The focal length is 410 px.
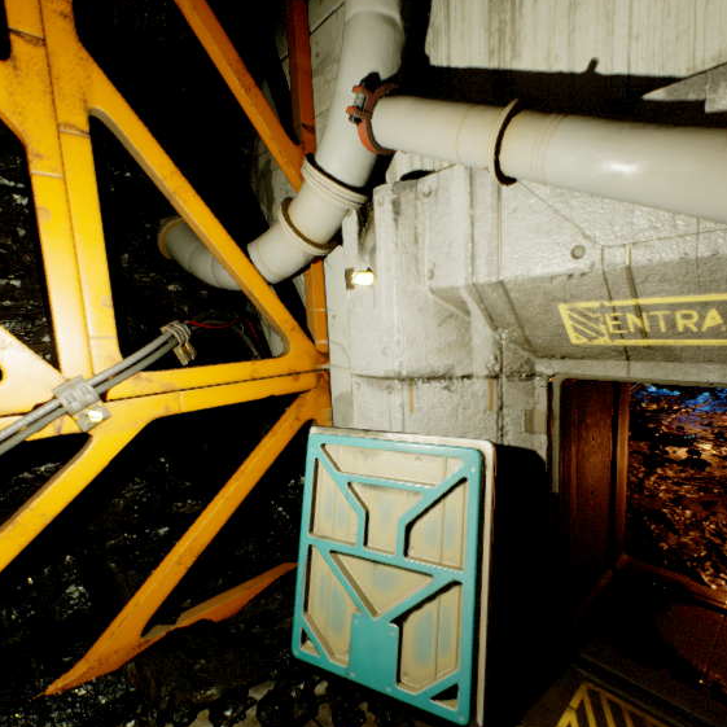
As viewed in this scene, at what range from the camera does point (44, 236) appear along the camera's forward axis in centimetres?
306

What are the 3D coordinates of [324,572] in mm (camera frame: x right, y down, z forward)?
(-328, 1768, 3442)

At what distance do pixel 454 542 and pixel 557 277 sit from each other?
1962mm

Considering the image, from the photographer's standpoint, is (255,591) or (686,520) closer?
(255,591)

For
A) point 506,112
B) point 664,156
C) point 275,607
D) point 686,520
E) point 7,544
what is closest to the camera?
point 664,156

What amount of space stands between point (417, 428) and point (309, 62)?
4015 millimetres

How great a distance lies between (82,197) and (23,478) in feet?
9.70

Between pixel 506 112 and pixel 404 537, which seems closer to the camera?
pixel 506 112

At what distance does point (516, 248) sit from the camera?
2.76m

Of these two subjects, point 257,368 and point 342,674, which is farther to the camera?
point 257,368

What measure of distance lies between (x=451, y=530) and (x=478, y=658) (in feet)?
2.85

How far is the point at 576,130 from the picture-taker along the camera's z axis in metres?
2.16

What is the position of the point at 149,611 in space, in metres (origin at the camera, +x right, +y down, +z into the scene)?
(-1.90, 2.21, 3.61)

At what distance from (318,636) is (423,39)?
4955 millimetres

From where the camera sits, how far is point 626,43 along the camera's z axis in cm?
247

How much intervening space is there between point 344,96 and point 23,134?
90.2 inches

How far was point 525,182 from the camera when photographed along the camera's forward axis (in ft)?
8.79

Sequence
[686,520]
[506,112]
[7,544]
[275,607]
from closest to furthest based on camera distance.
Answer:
[506,112] < [7,544] < [275,607] < [686,520]

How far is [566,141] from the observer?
7.16 ft

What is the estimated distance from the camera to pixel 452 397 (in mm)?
3436

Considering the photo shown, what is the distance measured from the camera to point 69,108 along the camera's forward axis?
3.14 meters

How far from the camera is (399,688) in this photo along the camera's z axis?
9.66 ft

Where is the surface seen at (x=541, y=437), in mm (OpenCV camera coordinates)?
(1431, 599, 3322)
